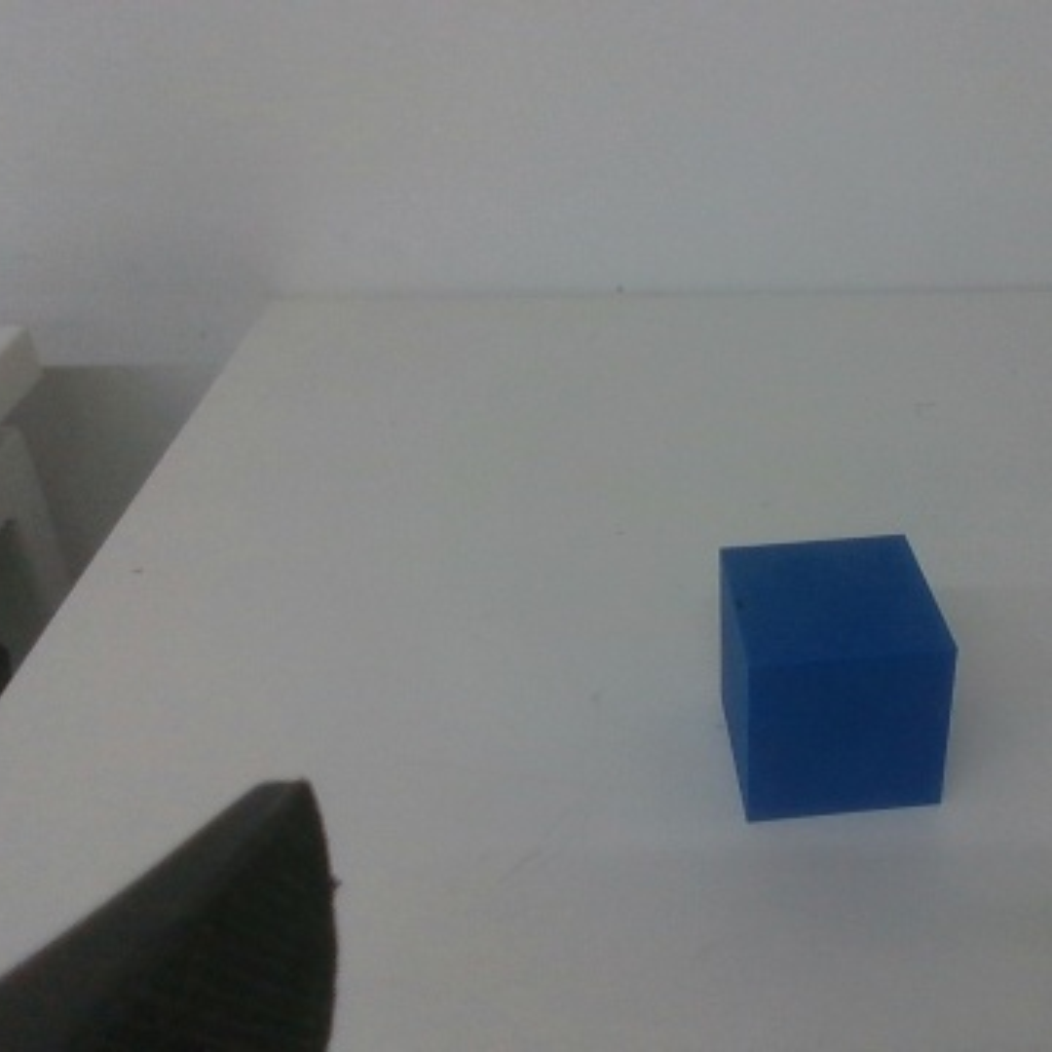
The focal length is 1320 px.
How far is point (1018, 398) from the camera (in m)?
0.542
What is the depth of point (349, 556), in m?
0.448
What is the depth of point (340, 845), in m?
0.333
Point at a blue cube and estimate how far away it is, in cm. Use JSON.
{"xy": [834, 629], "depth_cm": 31.5}
